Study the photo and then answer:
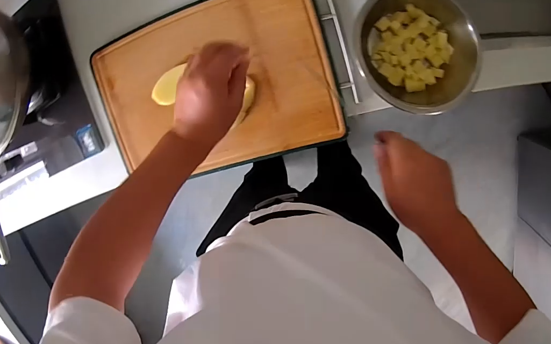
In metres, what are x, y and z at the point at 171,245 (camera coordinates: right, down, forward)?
(-0.510, 0.349, 1.528)

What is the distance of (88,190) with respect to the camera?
731 mm

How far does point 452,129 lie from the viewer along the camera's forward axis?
3.925 ft

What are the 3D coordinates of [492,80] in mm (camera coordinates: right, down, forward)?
(421, -195, 530)

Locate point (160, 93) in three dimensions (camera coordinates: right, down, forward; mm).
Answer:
(-202, -144, 554)

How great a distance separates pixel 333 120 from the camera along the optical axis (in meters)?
0.57

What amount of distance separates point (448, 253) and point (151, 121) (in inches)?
21.57

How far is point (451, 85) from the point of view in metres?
0.54

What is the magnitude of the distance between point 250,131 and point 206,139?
0.629 feet

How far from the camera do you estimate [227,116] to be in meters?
0.41

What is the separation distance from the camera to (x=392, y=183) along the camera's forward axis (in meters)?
0.38

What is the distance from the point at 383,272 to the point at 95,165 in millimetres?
737

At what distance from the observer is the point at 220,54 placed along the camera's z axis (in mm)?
392

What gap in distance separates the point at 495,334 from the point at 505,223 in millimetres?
1265

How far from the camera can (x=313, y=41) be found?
1.741 feet

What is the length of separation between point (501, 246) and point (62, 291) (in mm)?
1751

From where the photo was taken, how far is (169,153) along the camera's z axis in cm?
40.1
